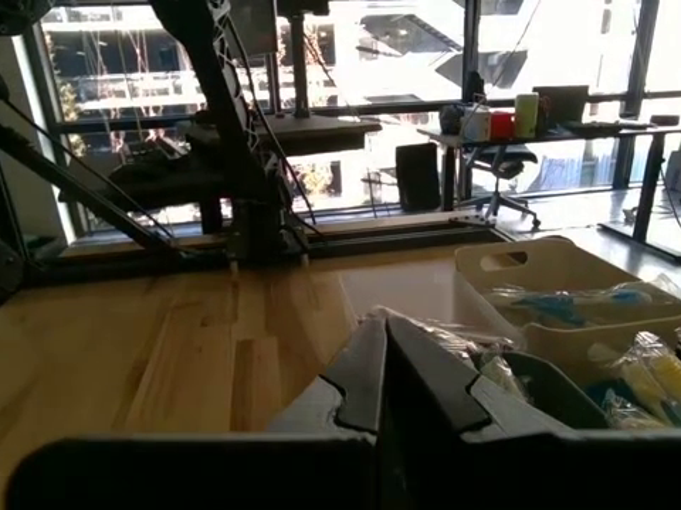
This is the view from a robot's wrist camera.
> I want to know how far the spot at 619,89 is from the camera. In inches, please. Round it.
140in
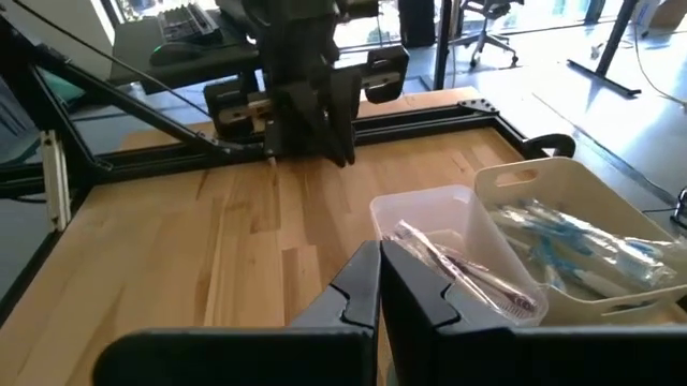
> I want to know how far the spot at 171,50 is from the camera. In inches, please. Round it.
33in
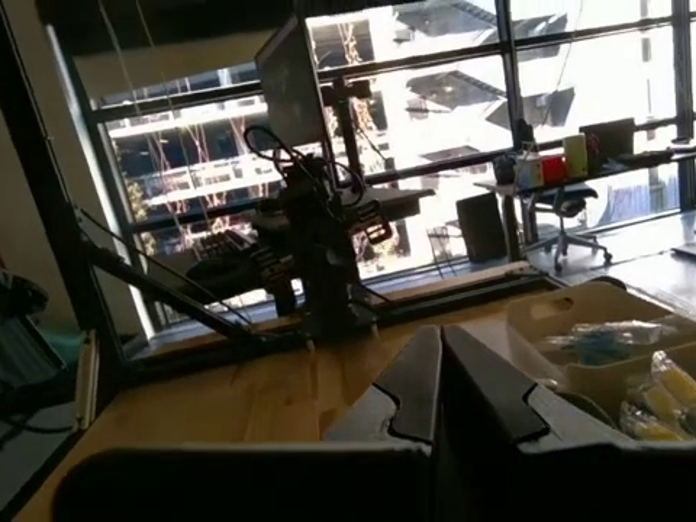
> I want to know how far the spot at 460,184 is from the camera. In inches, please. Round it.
140in
